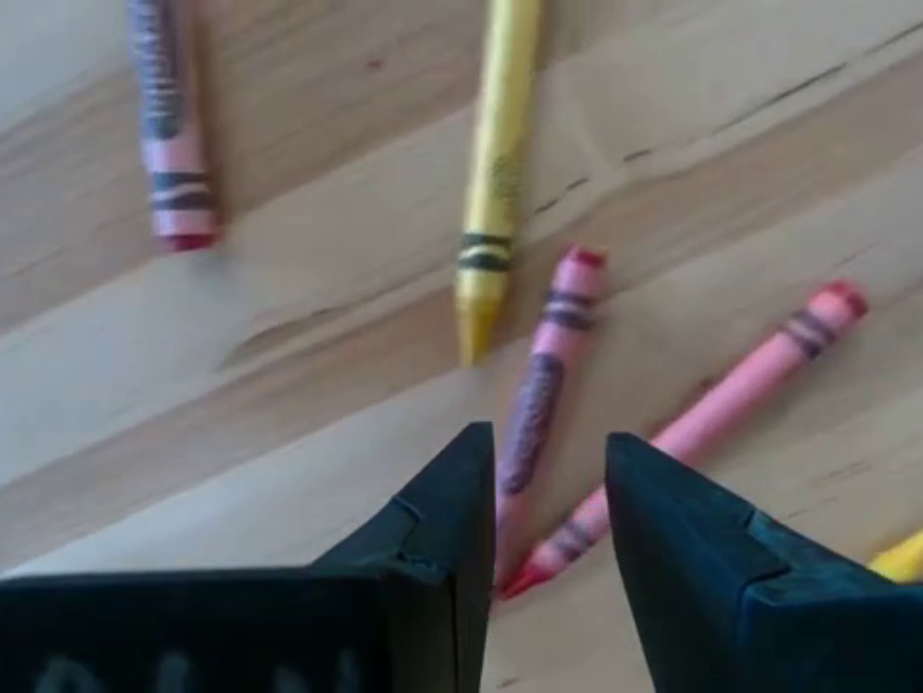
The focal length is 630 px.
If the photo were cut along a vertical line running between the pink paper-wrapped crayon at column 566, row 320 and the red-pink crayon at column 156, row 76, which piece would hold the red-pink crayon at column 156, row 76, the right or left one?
left
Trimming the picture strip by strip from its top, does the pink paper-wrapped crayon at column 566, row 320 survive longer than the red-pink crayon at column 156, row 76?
yes
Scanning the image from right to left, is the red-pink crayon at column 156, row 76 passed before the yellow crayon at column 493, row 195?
no
